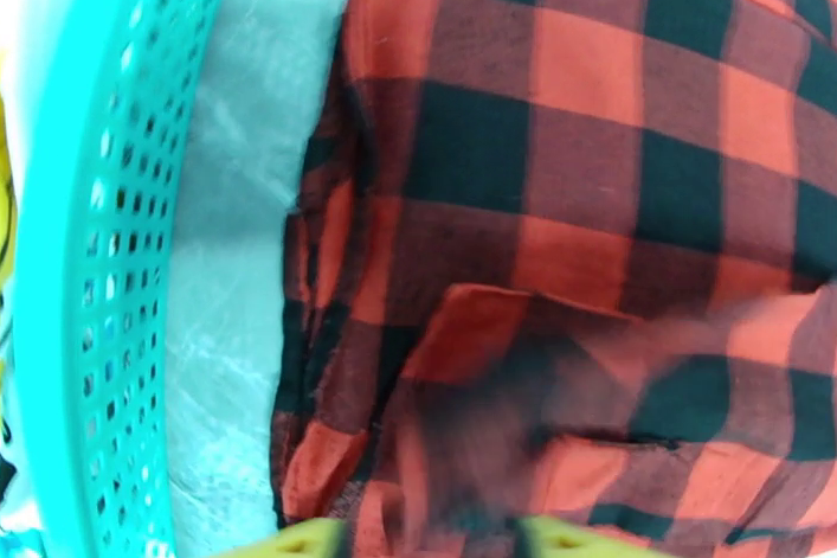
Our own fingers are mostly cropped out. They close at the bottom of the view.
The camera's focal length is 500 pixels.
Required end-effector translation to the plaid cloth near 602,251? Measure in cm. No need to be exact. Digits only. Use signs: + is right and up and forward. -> 5, 2, 9
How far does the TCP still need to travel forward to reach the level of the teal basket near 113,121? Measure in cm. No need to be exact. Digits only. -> 4
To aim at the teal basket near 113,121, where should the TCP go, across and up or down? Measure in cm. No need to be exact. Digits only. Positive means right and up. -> -7, 8
